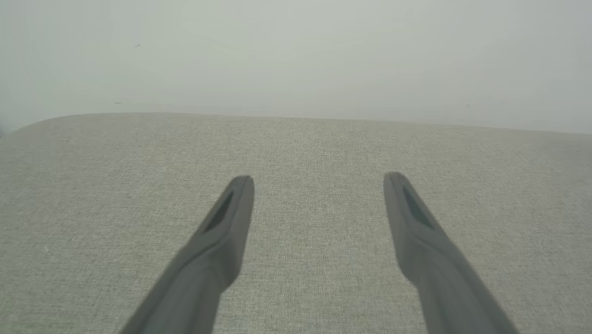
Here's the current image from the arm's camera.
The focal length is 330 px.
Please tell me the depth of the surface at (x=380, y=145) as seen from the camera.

Along the camera's viewing axis, the surface at (x=380, y=145) is 39.2 centimeters out.

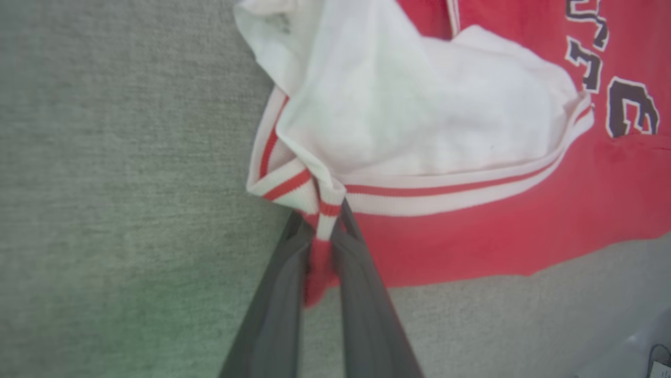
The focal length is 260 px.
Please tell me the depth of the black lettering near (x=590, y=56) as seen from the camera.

Along the camera's viewing axis, the black lettering near (x=590, y=56) is 14.2 centimeters out.

